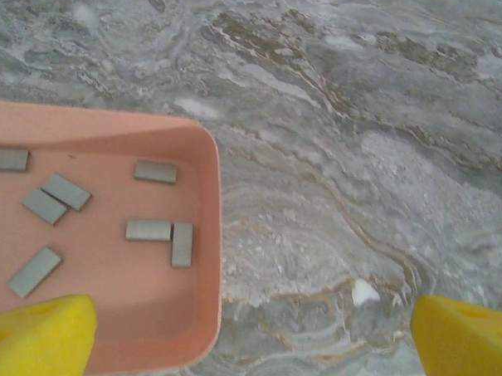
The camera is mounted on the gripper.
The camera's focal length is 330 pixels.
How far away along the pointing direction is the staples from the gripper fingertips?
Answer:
10.3 cm
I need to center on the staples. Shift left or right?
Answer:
left
